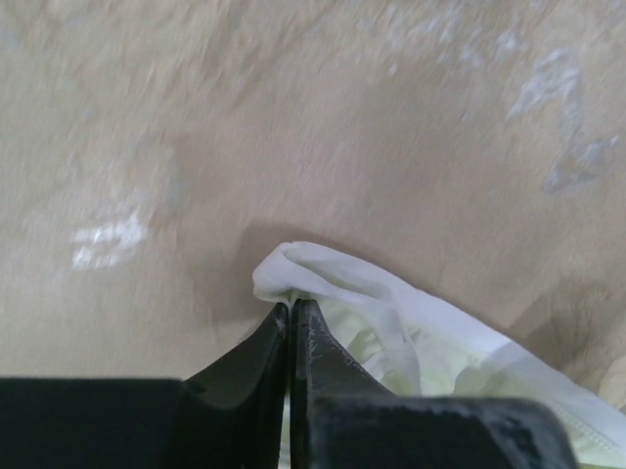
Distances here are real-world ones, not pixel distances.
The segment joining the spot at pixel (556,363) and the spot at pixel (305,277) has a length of 5.6 inches.
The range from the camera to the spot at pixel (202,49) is 4.6 inches.
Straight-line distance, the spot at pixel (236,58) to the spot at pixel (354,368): 3.5 inches.
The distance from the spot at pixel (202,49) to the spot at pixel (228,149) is 1.1 inches.
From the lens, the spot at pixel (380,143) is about 5.5 inches away.
